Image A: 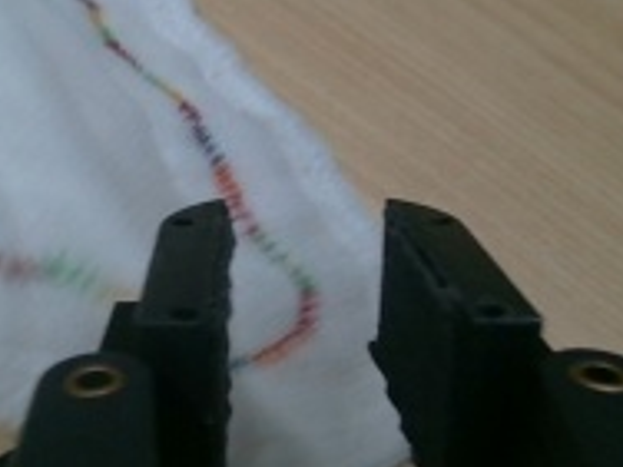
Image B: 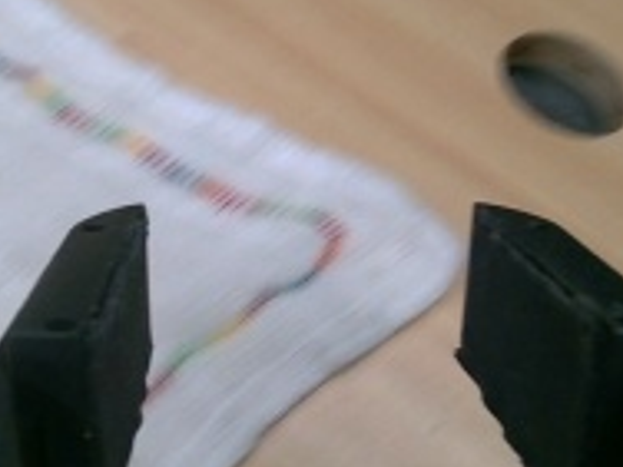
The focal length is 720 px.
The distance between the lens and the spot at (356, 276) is 21 cm.
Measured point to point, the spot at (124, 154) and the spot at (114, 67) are 3 cm apart.
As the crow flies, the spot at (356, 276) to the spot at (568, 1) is 16 cm.
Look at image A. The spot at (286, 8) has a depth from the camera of 20 cm.
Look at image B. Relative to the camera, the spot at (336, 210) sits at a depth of 22 cm.
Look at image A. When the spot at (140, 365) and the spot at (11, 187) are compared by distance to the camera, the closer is the spot at (140, 365).
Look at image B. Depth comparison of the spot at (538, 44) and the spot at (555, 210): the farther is the spot at (538, 44).
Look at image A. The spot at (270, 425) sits 13 cm from the camera.
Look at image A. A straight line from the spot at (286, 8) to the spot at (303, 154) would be 5 cm long.
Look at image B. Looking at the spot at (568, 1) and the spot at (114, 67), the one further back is the spot at (568, 1).
